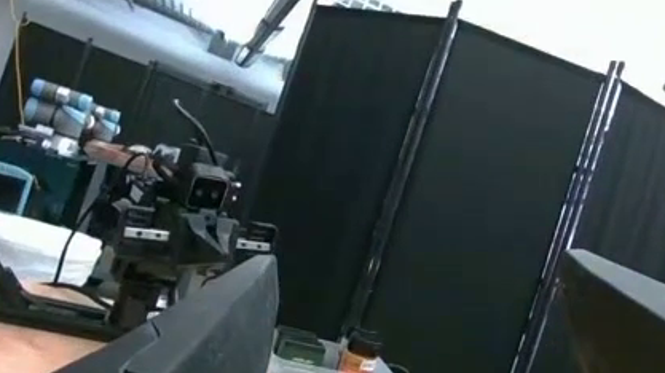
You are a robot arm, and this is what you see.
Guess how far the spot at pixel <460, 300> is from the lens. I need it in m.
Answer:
1.52
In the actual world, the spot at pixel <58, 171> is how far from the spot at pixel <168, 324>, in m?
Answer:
3.16
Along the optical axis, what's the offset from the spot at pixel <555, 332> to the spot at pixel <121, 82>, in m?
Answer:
3.11
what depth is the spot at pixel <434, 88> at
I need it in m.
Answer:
1.50
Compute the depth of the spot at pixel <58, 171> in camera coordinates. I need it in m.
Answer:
2.87
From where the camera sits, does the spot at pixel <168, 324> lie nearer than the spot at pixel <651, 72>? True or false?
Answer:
true
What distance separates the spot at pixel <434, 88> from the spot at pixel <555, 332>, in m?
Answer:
0.84
